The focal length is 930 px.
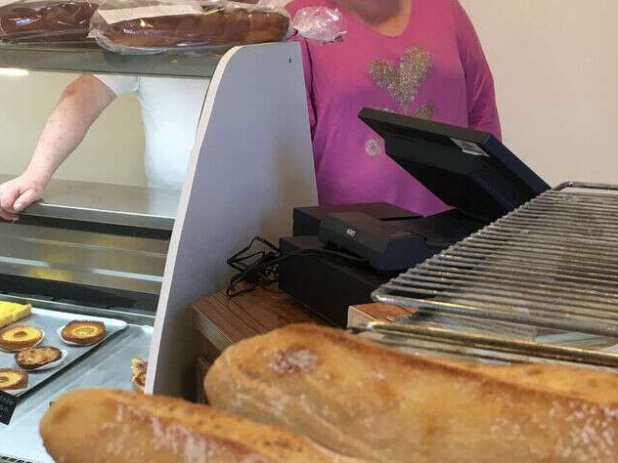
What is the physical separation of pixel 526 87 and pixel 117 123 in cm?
198

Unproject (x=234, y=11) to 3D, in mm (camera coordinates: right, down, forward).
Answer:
(-180, -519, 2264)

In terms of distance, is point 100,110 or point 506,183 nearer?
point 506,183

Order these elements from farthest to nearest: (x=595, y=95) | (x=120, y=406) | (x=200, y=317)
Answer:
1. (x=595, y=95)
2. (x=200, y=317)
3. (x=120, y=406)

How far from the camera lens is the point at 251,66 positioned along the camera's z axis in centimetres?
218

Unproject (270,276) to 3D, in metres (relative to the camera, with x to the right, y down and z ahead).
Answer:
(-0.09, 0.11, 2.12)

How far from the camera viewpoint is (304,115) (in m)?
2.49

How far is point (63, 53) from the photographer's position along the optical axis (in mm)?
2241

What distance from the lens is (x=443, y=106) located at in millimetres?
3261

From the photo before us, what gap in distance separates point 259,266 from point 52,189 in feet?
2.47

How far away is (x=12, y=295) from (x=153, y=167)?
653 millimetres

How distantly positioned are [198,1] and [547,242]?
1291 mm

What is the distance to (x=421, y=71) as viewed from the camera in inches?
126

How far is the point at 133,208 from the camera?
7.89 feet

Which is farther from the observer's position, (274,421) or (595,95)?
(595,95)

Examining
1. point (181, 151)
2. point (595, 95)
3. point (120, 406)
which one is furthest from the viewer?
point (595, 95)

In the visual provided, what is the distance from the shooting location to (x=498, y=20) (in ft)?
12.5

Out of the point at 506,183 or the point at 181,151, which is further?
the point at 181,151

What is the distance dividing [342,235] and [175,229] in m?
0.39

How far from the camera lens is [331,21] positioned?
247 centimetres

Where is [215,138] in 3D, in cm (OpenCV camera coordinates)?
(-21, -20, 207)

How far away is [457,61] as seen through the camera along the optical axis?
3.28m

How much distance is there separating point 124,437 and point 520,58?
341cm
